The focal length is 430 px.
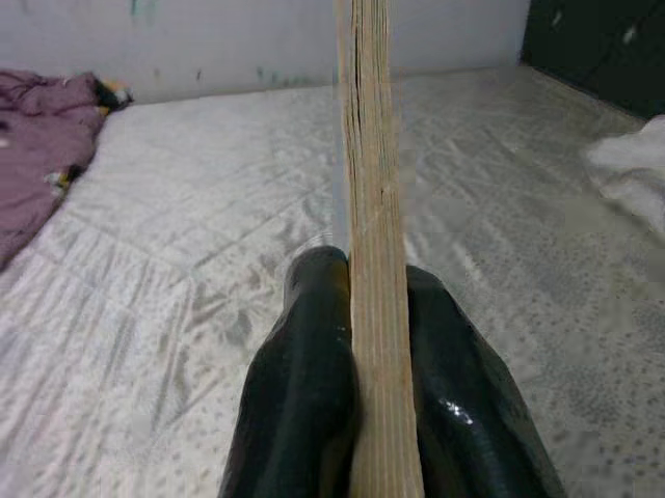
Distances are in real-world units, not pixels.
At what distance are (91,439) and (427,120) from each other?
0.94 m

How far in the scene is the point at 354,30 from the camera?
107 millimetres

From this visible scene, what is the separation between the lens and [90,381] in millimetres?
490

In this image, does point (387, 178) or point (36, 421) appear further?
point (36, 421)

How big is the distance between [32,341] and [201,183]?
42.1cm

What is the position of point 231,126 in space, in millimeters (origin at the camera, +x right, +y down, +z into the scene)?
(-274, -322, 1097)

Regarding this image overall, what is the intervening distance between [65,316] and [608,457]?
2.168 ft

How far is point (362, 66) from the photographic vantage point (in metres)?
0.10

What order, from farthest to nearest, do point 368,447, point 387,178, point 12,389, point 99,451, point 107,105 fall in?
point 107,105 > point 12,389 > point 99,451 > point 387,178 > point 368,447

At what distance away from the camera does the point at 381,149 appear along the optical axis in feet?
0.29

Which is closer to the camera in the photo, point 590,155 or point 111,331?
point 111,331

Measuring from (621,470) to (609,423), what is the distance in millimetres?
45

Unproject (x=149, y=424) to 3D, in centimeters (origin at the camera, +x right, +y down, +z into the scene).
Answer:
(-19.7, 18.5, 44.1)

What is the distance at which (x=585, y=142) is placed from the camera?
909mm

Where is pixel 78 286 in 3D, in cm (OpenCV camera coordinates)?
(-38.5, 5.6, 62.7)

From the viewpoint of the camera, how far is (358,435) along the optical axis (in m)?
0.06

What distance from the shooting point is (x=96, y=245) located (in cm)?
71.0

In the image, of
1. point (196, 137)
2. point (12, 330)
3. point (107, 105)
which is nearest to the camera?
point (12, 330)

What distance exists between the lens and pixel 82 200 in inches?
32.87

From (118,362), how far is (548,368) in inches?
19.71

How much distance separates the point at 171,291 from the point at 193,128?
637mm

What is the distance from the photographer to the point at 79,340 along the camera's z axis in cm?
54.1

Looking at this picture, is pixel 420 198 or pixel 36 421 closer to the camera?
pixel 36 421
